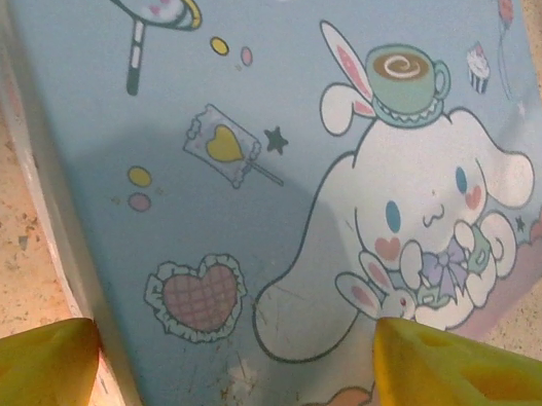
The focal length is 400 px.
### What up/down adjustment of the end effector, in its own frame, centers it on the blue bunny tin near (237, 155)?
up: 1.7 in

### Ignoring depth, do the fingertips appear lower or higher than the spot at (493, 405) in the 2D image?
higher

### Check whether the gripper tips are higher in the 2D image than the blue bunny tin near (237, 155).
no

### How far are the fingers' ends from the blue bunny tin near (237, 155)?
1.7 in

